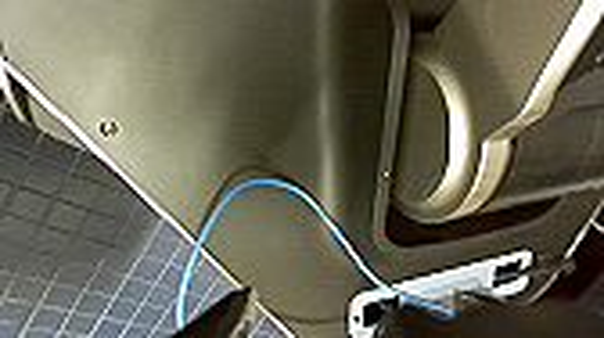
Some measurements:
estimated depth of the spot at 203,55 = 8.0 inches.
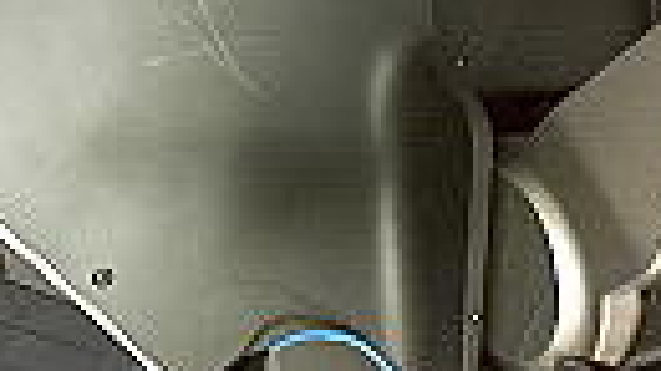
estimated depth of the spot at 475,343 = 9.3 inches.
